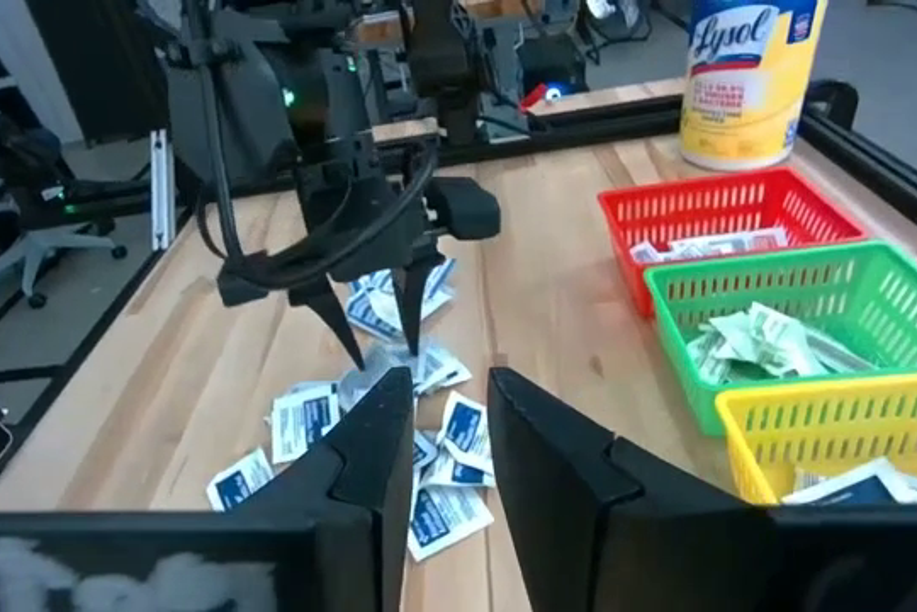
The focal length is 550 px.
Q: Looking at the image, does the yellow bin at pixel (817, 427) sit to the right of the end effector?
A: yes
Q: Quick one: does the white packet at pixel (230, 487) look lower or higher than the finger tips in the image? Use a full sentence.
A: The white packet at pixel (230, 487) is lower in the image.
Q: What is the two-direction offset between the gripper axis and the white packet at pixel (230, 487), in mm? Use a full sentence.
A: The alignment correction needed for the white packet at pixel (230, 487) in the gripper's frame is 130 millimeters to the left and 185 millimeters down.
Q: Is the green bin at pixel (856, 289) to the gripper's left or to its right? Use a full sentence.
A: To reach the green bin at pixel (856, 289), the hand has to go right.
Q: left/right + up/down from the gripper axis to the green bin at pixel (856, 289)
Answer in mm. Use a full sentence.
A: The sideways and vertical offset from the gripper's axis to the green bin at pixel (856, 289) is 286 millimeters to the right and 64 millimeters down.
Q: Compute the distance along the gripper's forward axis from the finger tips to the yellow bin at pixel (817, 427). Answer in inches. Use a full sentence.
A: Depth-wise, along the approach, the yellow bin at pixel (817, 427) lies in front of the fingers by 5.8 inches.
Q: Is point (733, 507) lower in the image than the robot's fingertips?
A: Yes.
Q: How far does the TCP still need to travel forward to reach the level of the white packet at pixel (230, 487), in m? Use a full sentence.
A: Only counting the approach direction, the white packet at pixel (230, 487) is forward of the fingertip plane by 0.200 meters.
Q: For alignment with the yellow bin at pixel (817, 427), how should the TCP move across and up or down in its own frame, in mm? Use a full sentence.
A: The sideways and vertical offset from the gripper's axis to the yellow bin at pixel (817, 427) is 200 millimeters to the right and 104 millimeters down.
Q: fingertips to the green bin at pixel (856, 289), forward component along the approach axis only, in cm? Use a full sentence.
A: Along the tool axis, the green bin at pixel (856, 289) sits beyond the tool tip by 24.8 centimeters.
